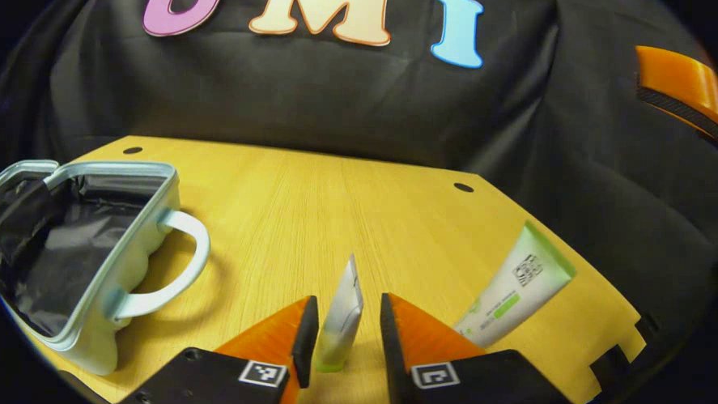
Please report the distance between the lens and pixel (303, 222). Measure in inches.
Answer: That's 14.2 inches.
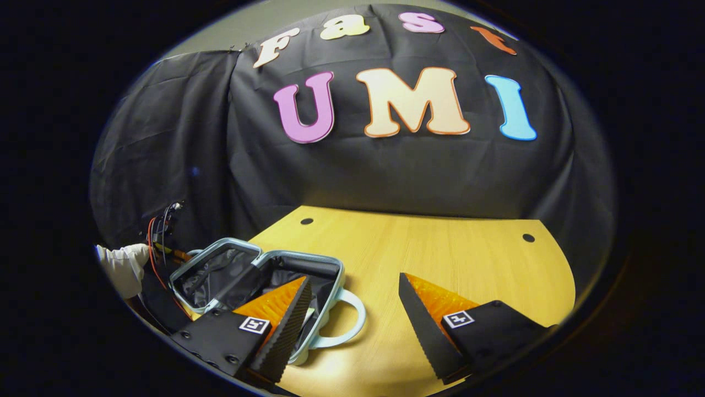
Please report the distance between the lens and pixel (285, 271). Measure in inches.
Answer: That's 16.4 inches.
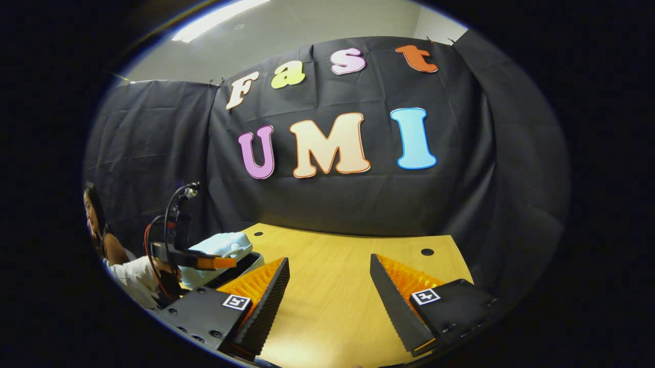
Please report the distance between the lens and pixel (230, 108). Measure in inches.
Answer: That's 33.9 inches.
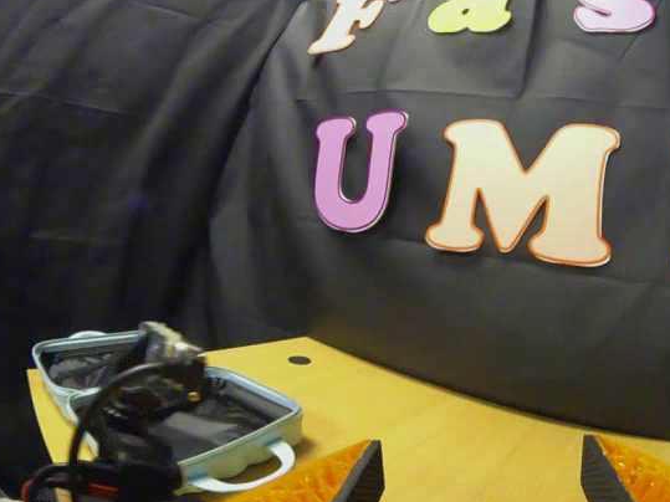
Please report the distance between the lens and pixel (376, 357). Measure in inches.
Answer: That's 33.7 inches.
